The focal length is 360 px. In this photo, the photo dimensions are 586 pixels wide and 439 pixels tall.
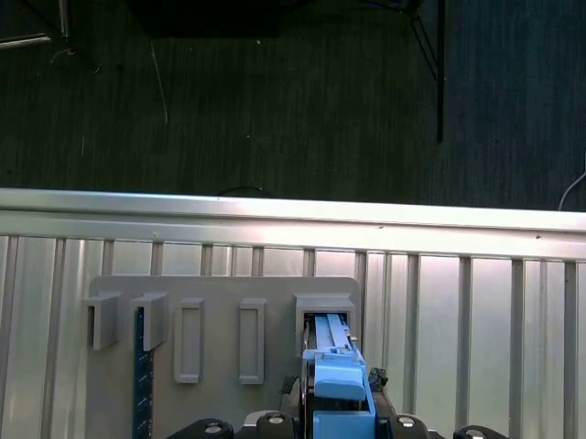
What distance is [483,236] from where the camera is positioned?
27.7 cm

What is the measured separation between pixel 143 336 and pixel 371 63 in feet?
3.724

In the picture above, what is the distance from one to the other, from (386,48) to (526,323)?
109.8 centimetres

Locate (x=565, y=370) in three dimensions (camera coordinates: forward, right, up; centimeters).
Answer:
(26.9, 20.4, -11.0)

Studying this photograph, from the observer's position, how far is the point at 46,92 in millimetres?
1180

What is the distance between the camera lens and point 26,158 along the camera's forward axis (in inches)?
46.04

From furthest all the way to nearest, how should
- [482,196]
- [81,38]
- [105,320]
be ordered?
[81,38]
[482,196]
[105,320]

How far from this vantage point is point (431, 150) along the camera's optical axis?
1.128 meters

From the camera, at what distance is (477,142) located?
1126mm

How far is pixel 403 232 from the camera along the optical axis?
0.915ft

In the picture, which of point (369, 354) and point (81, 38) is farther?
point (81, 38)

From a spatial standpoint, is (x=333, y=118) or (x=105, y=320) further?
(x=333, y=118)

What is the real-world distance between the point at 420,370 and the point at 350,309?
0.092m

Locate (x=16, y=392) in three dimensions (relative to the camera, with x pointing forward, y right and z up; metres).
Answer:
(0.279, -0.215, -0.131)

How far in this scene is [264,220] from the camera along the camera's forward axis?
28.3 centimetres

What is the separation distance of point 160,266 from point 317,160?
906mm

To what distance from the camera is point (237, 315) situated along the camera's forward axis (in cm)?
27.0

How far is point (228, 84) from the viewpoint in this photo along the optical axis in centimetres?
116.5

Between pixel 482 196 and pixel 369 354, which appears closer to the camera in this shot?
pixel 369 354

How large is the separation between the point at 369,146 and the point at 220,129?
1.563 feet

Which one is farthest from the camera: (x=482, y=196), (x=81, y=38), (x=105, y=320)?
(x=81, y=38)

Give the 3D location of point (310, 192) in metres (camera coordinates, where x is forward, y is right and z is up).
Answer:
(1.132, 0.055, 0.098)

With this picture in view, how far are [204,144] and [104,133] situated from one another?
13.06 inches
